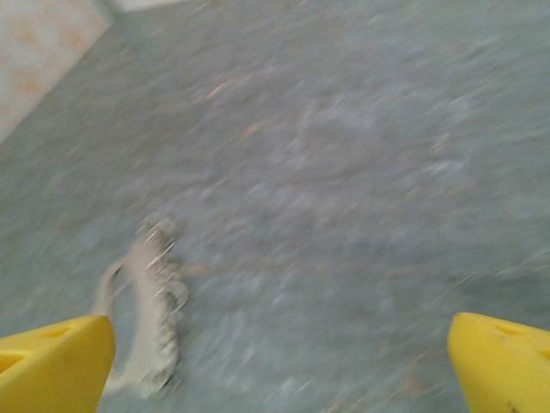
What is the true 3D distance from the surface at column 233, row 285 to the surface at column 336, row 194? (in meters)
0.117 m.
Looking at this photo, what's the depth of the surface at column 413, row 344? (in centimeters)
21.0 cm.
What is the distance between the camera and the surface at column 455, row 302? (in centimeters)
21.4 cm.
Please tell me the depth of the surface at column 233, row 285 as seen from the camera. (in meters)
0.279 m.
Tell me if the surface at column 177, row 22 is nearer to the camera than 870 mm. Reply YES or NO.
YES.
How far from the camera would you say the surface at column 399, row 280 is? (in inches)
9.2 in.
